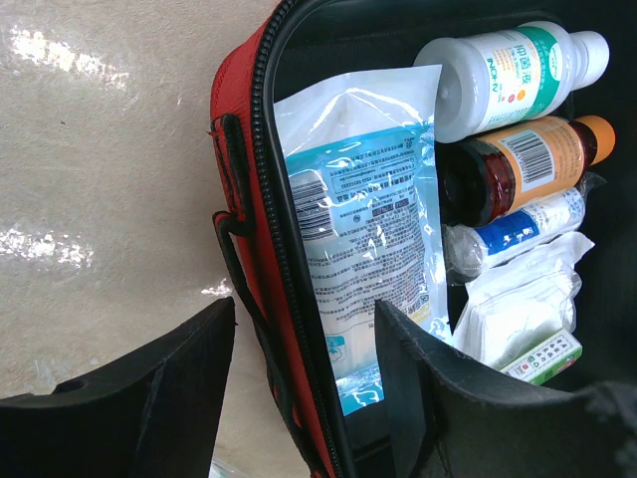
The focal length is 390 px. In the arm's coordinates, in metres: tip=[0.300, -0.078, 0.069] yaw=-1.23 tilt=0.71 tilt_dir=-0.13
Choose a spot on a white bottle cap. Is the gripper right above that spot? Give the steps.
White bottle cap: pixel (591, 47)
Going straight down, the gripper lands at: (303, 306)
Gap right in the image ~ 0.156 m
Gap up in the image ~ 0.111 m
Image right, in the arm's axes = (cos(yaw), sin(yaw)) = (cos(-1.23), sin(-1.23)) = (0.334, -0.942)
Image up, in the arm's axes = (-sin(yaw), cos(yaw)) = (0.942, 0.334)
Move = gap right * image right + gap up * image up = 0.156 * (0.334, -0.942) + 0.111 * (0.942, 0.334) = (0.157, -0.110) m
New position = tip + move = (0.300, -0.078) + (0.157, -0.110) = (0.457, -0.188) m
Length of the move = sqrt(0.157**2 + (-0.110)**2) = 0.192 m
Lined up (within 0.02 m)? 0.192 >= 0.02, so no
